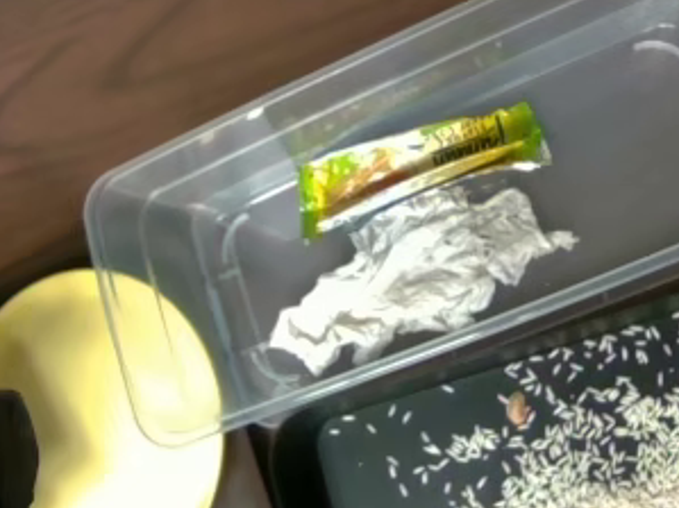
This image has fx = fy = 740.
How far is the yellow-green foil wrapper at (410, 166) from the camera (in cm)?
39.4
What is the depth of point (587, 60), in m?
0.398
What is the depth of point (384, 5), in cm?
44.3
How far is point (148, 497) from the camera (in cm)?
42.4
